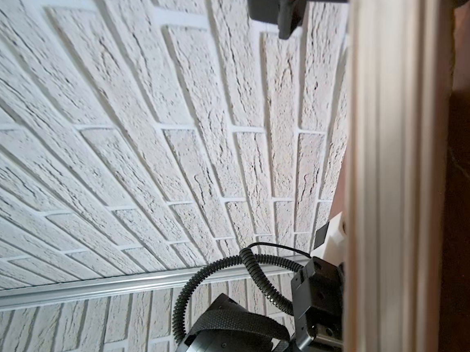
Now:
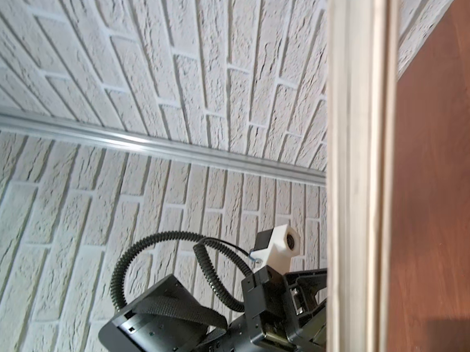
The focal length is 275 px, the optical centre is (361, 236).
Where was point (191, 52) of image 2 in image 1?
[126, 204]
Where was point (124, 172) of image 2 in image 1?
[107, 318]
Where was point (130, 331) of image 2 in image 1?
moved
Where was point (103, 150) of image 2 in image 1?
[86, 302]
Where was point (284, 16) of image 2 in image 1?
[197, 149]
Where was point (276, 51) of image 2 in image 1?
[206, 178]
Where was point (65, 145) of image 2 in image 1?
[49, 308]
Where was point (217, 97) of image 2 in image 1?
[172, 230]
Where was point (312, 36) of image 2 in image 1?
[235, 156]
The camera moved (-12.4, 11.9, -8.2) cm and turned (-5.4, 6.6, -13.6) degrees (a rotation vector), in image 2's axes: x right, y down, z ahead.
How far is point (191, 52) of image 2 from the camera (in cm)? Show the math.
Match in image 1: (126, 204)
Lens distortion: small, but non-square pixels can throw off triangulation
Depth by eye ~ 50.0 cm
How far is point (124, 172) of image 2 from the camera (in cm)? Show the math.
Match in image 1: (107, 318)
Lens distortion: small
With the camera's turn undone = (107, 318) rotated by (5.4, -6.6, 13.6) degrees = (34, 227)
Parallax in x = 34 - 124 = -90 px
Pixels from centre = 34 - 361 = -327 px
Depth = (focal length * move right - pixels from centre * move ahead) / parallax = (275 * (-12.4) - (-327) * (-8.2)) / (-90) = (-3410 - 2681.4) / (-90) = -6091.4 / (-90) = 67.7 cm
